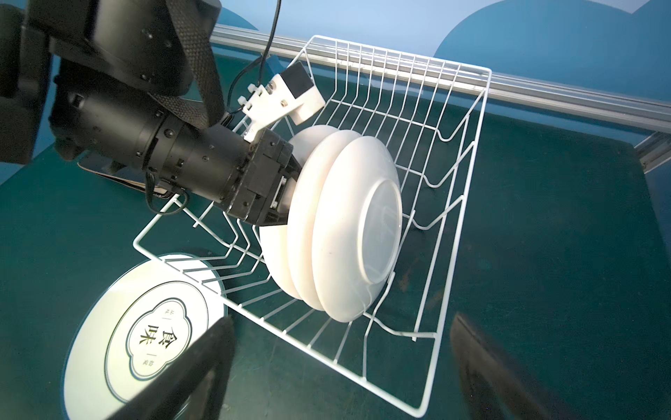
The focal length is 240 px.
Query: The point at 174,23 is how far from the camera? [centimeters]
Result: 12.4 centimeters
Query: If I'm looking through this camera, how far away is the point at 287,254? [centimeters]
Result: 21.5 centimeters
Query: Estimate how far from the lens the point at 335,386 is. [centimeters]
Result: 28.5 centimeters
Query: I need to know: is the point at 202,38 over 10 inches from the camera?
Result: No
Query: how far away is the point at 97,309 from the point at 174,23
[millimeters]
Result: 395 millimeters
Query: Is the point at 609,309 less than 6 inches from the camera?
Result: No
